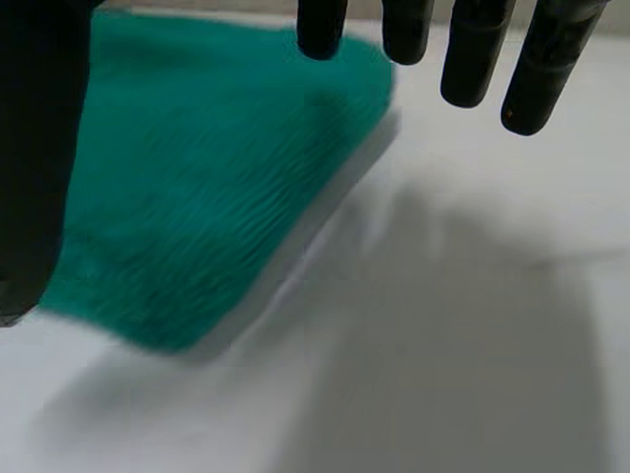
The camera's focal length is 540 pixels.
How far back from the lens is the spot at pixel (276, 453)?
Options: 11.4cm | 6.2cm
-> 11.4cm
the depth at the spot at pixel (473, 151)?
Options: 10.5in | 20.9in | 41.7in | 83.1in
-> 10.5in
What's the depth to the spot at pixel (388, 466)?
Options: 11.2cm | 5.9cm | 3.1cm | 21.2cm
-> 11.2cm
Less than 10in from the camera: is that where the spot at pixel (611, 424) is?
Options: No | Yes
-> Yes
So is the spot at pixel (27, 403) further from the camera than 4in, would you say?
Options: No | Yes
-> Yes
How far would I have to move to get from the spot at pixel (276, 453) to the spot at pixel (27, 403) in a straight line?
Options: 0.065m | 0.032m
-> 0.065m
